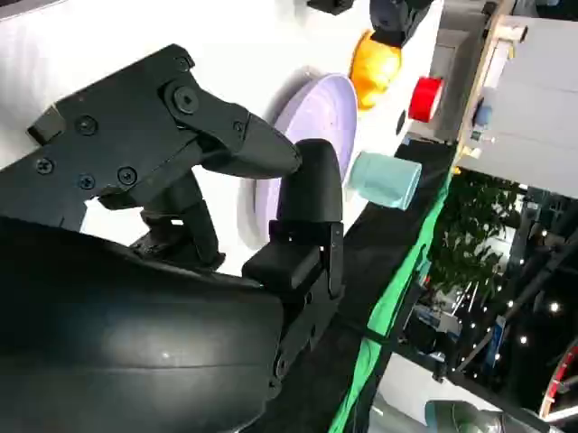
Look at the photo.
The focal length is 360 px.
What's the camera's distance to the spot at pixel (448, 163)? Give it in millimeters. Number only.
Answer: 1137
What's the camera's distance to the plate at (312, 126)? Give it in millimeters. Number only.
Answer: 382
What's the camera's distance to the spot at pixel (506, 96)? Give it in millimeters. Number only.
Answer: 2060
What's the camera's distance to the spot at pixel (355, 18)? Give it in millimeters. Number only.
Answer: 386
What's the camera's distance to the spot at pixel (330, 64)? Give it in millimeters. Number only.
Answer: 374
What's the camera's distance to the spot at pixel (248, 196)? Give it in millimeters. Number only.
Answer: 322
